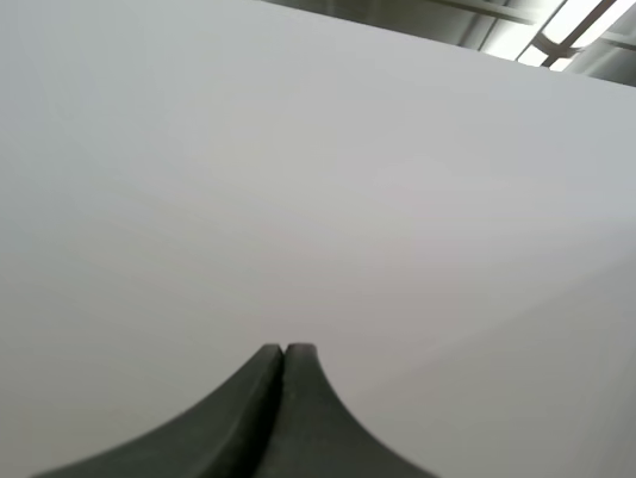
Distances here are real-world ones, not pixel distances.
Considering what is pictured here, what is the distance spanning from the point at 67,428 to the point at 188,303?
142 mm

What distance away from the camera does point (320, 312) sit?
0.409m

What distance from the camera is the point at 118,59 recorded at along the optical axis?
42.6cm

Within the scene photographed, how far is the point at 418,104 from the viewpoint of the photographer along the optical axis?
43.2 cm

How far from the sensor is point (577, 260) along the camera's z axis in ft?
1.395

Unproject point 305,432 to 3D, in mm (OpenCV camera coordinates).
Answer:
(-2, 30, 72)

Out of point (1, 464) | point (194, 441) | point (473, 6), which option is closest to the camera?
point (194, 441)

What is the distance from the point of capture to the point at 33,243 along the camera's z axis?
0.406 m

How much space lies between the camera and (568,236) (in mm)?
427

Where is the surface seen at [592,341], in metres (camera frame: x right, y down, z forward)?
(0.258, 0.096, 0.418)

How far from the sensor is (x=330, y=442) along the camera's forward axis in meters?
0.067

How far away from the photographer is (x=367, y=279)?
41.4 cm

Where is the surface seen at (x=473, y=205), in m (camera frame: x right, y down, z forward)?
(0.146, -0.031, 0.425)

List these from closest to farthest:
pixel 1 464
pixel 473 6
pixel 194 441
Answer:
pixel 194 441 < pixel 1 464 < pixel 473 6

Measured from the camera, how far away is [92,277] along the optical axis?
0.405 m

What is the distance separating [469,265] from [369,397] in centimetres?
15.0

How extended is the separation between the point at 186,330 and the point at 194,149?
160mm

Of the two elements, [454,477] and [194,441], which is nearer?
[194,441]

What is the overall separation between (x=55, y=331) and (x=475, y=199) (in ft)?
1.276

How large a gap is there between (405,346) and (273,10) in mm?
335

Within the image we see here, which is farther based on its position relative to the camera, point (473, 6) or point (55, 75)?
point (473, 6)

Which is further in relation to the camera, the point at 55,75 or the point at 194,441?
the point at 55,75

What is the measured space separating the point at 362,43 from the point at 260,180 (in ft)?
0.538
